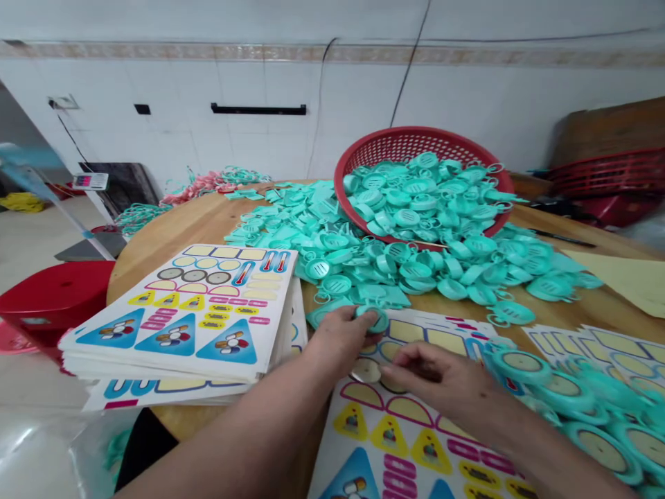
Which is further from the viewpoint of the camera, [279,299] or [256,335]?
[279,299]

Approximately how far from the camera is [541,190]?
1617 millimetres

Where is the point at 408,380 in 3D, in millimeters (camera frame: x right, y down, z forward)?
(68, 161, 210)

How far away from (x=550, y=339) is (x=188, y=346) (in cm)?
48.7

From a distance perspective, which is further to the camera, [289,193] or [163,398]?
[289,193]

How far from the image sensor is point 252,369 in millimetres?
196

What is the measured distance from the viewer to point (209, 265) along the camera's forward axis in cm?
33.1

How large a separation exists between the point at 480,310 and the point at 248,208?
26.71 inches

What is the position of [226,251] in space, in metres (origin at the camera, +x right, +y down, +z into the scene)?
(-0.199, 0.004, 0.377)

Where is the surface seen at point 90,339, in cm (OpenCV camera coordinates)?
(-25.5, 12.6, 18.4)

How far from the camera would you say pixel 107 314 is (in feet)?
0.702

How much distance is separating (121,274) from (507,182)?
833mm

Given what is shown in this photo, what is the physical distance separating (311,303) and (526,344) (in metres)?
0.310

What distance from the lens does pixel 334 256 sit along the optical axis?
1.297ft

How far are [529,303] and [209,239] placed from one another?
2.153 ft

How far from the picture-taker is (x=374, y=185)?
48.5cm

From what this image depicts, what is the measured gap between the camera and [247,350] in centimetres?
21.0

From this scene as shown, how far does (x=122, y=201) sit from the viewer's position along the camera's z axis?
1.400 m

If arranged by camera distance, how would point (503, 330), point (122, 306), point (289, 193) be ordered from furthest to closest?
point (289, 193), point (503, 330), point (122, 306)

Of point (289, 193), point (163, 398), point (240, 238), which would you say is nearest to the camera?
point (163, 398)

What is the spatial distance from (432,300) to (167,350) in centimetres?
40.5

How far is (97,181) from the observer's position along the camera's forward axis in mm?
1200

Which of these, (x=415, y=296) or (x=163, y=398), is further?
(x=415, y=296)
